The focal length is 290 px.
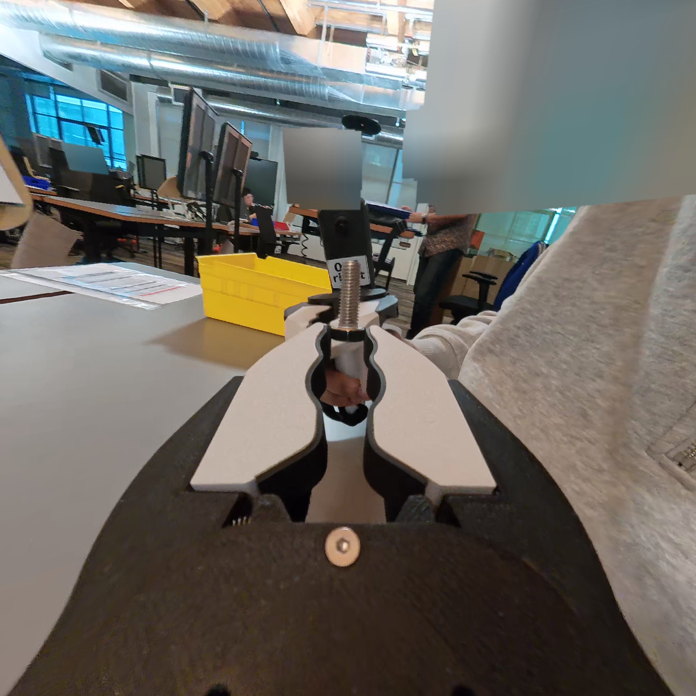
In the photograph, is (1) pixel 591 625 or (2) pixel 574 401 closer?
(1) pixel 591 625

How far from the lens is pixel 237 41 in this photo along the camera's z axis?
3.804 meters

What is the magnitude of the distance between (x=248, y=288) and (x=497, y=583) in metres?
0.490

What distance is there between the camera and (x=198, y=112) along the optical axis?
96.3 centimetres

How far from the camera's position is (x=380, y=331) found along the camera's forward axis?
119mm

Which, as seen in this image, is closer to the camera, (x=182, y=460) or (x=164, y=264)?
(x=182, y=460)

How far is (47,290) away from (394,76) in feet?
15.536

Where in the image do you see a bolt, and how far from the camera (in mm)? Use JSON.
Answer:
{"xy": [349, 297], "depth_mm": 133}

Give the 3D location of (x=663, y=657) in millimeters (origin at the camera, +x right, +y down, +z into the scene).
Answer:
(130, 128, 120)

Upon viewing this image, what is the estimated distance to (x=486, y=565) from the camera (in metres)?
0.048

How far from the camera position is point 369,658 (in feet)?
0.128

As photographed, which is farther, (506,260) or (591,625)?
(506,260)

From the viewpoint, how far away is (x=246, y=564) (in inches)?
1.89

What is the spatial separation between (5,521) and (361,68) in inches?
203.72

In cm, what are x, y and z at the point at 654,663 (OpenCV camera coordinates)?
(12.9, 13.3, 12.3)

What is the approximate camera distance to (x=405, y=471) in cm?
6.6

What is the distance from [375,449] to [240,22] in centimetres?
647.0

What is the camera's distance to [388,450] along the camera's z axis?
7.1 centimetres
